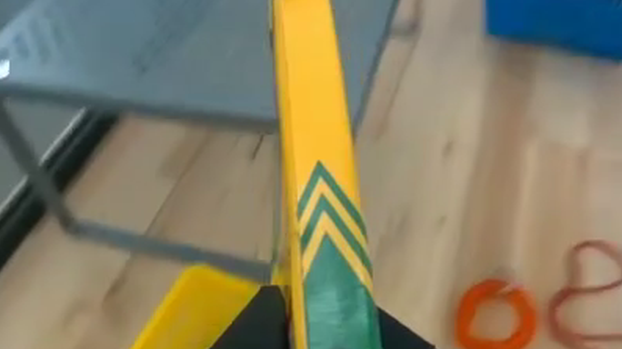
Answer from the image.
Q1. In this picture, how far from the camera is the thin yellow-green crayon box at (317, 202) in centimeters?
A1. 7.1 cm

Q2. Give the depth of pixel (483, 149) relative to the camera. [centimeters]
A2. 42.8 cm

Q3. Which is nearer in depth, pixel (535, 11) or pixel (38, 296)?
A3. pixel (38, 296)

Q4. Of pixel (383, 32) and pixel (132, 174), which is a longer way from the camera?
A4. pixel (132, 174)

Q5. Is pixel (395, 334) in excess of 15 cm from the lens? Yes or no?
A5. no

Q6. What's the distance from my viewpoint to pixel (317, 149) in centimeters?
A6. 7.7 cm

